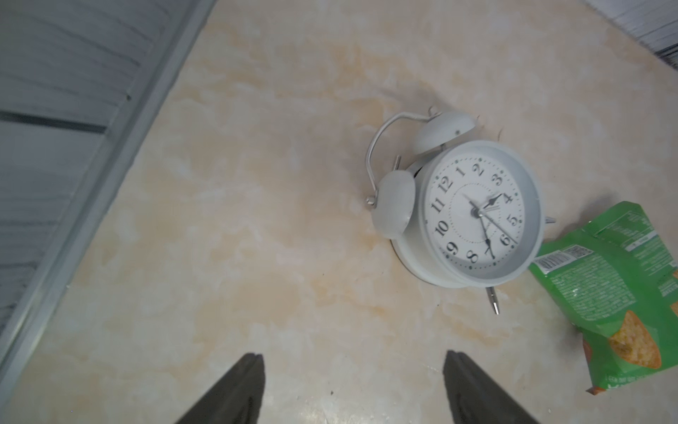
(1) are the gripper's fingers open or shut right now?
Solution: the gripper's fingers are open.
(2) Find the distance between the clock at pixel (477, 217) and the snack bag at pixel (601, 294). In centimeters, please.
Solution: Around 12.5 centimetres
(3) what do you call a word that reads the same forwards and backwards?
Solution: a palindrome
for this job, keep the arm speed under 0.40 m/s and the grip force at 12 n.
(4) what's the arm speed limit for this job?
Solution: 0.40 m/s
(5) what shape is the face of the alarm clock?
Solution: the clock face is round.
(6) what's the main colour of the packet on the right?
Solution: the packet is mostly green.
